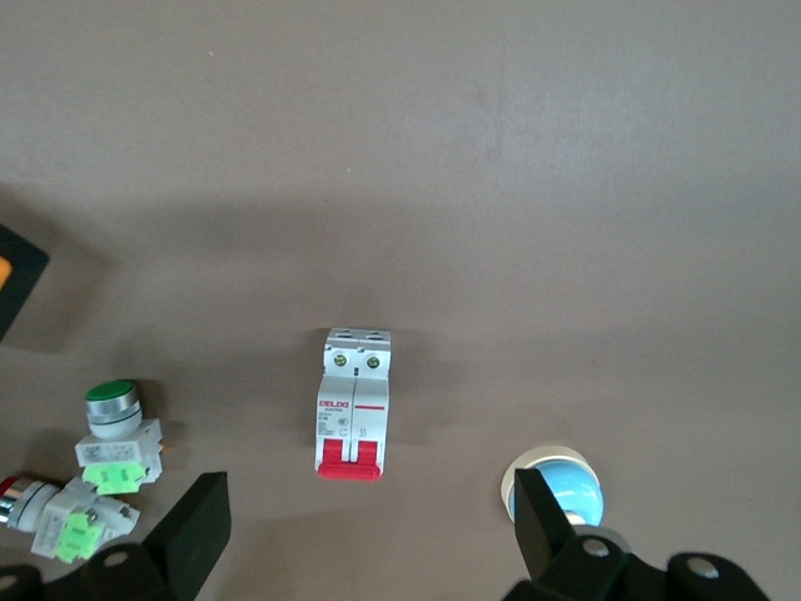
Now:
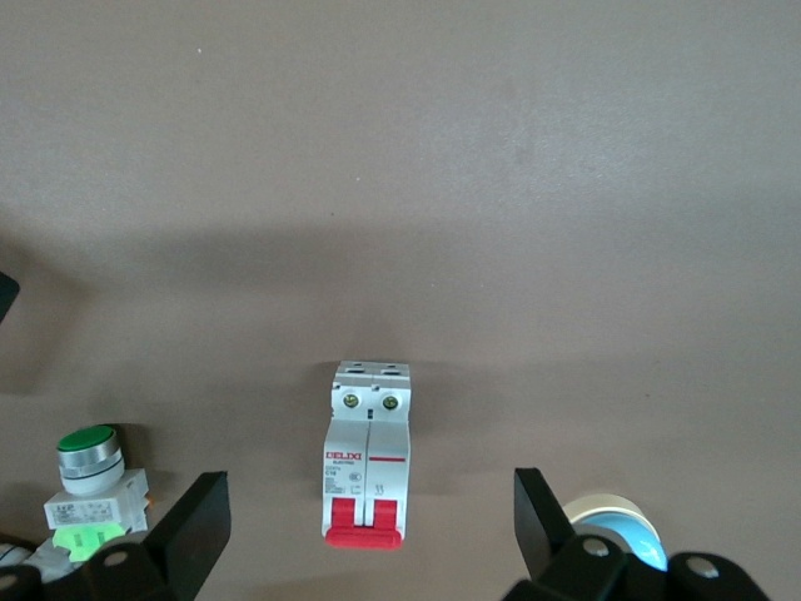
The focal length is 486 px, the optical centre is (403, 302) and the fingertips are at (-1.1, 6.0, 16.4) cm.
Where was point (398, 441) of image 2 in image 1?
[379, 393]
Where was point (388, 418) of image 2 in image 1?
[371, 375]
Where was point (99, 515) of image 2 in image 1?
[122, 455]
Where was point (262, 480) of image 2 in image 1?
[262, 429]
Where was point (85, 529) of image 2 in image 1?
[111, 466]
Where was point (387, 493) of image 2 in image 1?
[369, 436]
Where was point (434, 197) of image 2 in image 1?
[415, 187]
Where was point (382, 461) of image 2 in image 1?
[365, 409]
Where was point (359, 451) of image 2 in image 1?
[346, 400]
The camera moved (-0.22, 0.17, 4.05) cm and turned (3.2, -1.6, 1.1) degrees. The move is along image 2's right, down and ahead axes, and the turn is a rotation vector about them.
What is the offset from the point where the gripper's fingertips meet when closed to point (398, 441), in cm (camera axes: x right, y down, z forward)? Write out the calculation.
In image 1: (379, 393)
Lens distortion: small
With the camera's turn undone = (379, 393) rotated by (-3.2, 1.6, -1.1) degrees = (394, 422)
Shift in y = 422 - 441 = -19 px
Pixels from centre = 422 - 302 = 120 px
Depth = (focal length * move down - pixels from centre * move ahead) / shift = (486 * 0.17 - 120 * 4.05) / (-19) = (82.62 - 486) / (-19) = -403.38 / (-19) = 21.2 cm
Right of the camera = (x - centre x) * depth / focal length = (398 - 403) * 21.2 / 486 = -0.2 cm
Down from the camera = (y - centre y) * depth / focal length = (441 - 302) * 21.2 / 486 = 6.1 cm
Offset = (right, down, depth) - fingertips = (-0.2, 6.1, 21.2) - (-1.1, 6.0, 16.4) = (0.9, 0.1, 4.8) cm
Between the fingers? no
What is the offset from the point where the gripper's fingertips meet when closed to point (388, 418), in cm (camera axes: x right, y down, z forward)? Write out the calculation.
In image 1: (371, 375)
Lens distortion: small
With the camera's turn undone = (371, 375) rotated by (-3.2, 1.6, -1.1) degrees = (386, 403)
Shift in y = 403 - 418 = -15 px
Pixels from centre = 403 - 302 = 101 px
Depth = (focal length * move down - pixels from centre * move ahead) / shift = (486 * 0.17 - 101 * 4.05) / (-15) = (82.62 - 409.05) / (-15) = -326.43 / (-15) = 21.8 cm
Right of the camera = (x - centre x) * depth / focal length = (388 - 403) * 21.8 / 486 = -0.7 cm
Down from the camera = (y - centre y) * depth / focal length = (418 - 302) * 21.8 / 486 = 5.2 cm
Offset = (right, down, depth) - fingertips = (-0.7, 5.2, 21.8) - (-1.1, 6.0, 16.4) = (0.4, -0.8, 5.4) cm
Between the fingers? no
